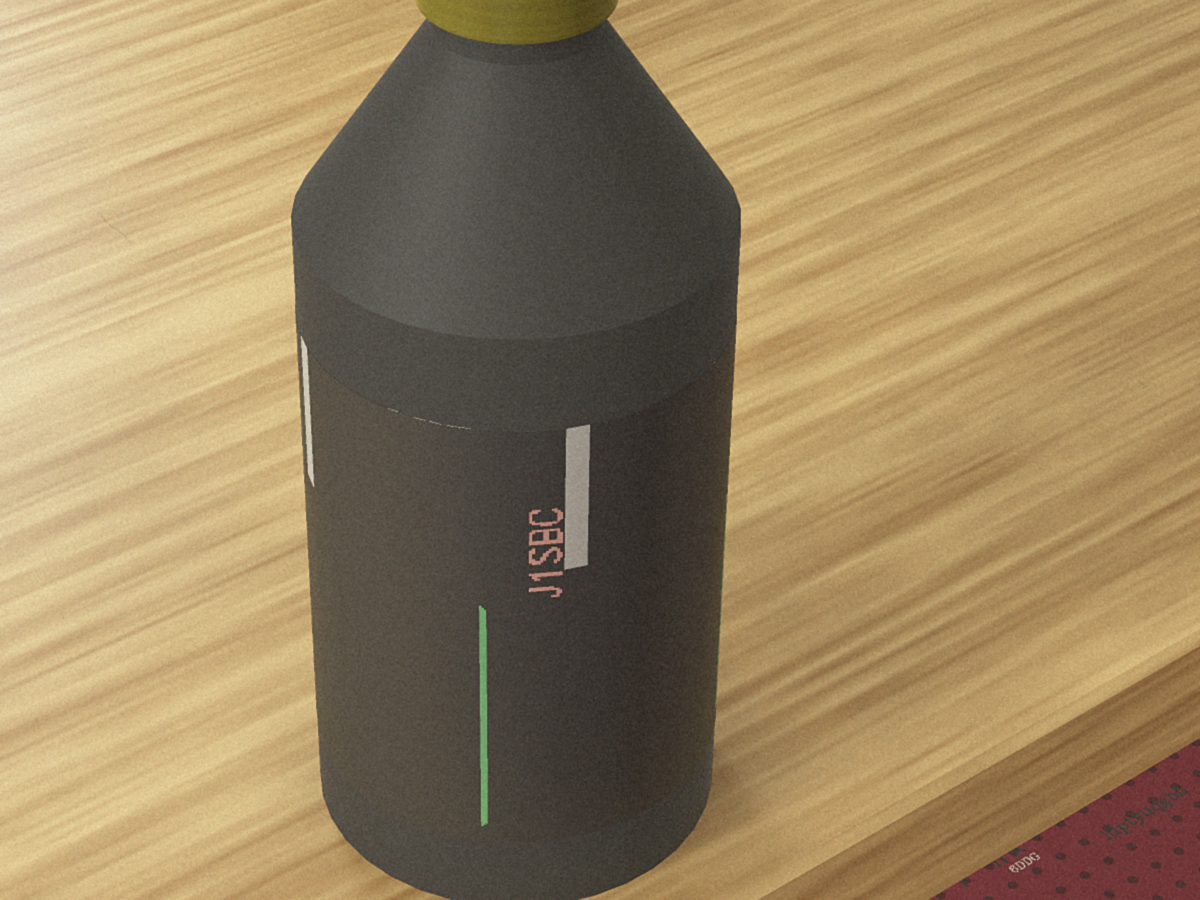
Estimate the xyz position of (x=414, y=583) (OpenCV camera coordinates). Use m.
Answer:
(-0.029, 0.021, 0.464)

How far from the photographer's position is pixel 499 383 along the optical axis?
43.7cm

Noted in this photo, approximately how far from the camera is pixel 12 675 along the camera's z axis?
547 mm

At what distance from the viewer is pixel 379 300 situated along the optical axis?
437mm

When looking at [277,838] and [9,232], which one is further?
[9,232]

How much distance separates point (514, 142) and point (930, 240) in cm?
25.5

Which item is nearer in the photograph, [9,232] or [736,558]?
[736,558]

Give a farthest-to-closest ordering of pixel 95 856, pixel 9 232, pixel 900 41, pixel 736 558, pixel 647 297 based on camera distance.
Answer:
pixel 900 41, pixel 9 232, pixel 736 558, pixel 95 856, pixel 647 297

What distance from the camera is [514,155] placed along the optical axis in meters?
0.431

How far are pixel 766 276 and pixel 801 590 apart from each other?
0.357 ft

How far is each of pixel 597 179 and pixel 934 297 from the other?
0.230 m

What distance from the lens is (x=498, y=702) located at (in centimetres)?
47.4

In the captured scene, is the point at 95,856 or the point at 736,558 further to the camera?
the point at 736,558

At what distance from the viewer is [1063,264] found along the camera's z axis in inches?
26.12

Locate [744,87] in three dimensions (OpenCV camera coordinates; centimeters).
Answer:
(3.5, -8.8, 72.4)

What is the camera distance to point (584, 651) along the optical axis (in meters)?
0.470

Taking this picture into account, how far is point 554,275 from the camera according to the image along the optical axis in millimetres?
432

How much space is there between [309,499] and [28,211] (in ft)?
0.718

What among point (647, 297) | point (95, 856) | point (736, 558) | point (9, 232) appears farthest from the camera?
point (9, 232)

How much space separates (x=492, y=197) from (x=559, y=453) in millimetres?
41

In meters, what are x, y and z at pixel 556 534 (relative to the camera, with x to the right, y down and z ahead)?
(-0.007, 0.013, 0.455)

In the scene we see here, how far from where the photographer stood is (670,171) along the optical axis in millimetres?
444

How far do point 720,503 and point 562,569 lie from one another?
3.5 centimetres
